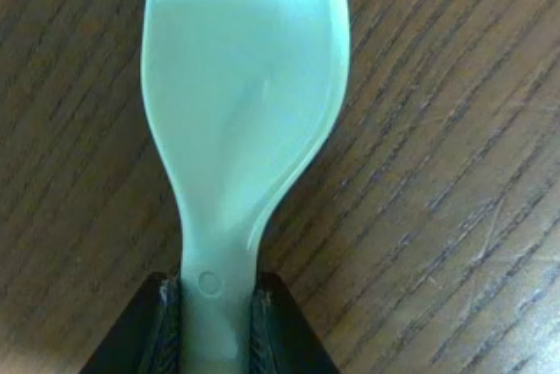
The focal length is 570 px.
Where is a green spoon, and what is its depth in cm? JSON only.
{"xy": [246, 30], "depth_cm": 8.9}
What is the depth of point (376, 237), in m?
0.094
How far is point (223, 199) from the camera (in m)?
0.091
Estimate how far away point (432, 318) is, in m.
0.093
